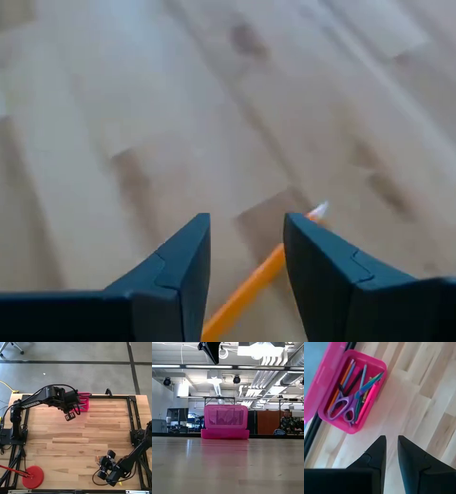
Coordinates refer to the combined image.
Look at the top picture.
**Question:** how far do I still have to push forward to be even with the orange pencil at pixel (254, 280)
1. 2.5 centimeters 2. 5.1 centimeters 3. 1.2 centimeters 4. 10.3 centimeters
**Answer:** 1.

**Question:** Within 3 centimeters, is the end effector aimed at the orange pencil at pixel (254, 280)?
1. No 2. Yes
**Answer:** 1.

